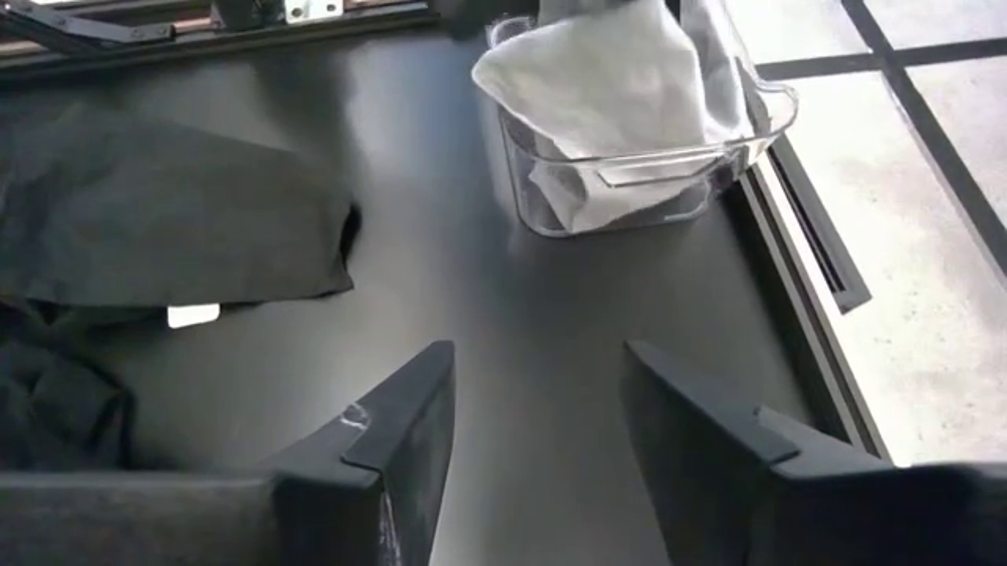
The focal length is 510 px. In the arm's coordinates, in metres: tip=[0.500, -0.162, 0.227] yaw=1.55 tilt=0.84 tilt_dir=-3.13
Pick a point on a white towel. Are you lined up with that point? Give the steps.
White towel: at (606, 87)
Where the gripper would land if it went straight down: (530, 480)
Gap right in the image: about 0.046 m
Gap up in the image: about 0.194 m
Image right, in the arm's axes = (cos(yaw), sin(yaw)) = (cos(1.55), sin(1.55)) = (0.021, 1.000)
Image up, in the arm's axes = (-sin(yaw), cos(yaw)) = (-1.000, 0.021)
Move = gap right * image right + gap up * image up = 0.046 * (0.021, 1.000) + 0.194 * (-1.000, 0.021) = (-0.193, 0.050) m
Target = tip + move = (0.500, -0.162) + (-0.193, 0.050) = (0.307, -0.112) m
Length of the move = sqrt((-0.193)^2 + 0.050^2) = 0.199 m
Lined up (within 0.02 m)? 0.199 >= 0.02, so no
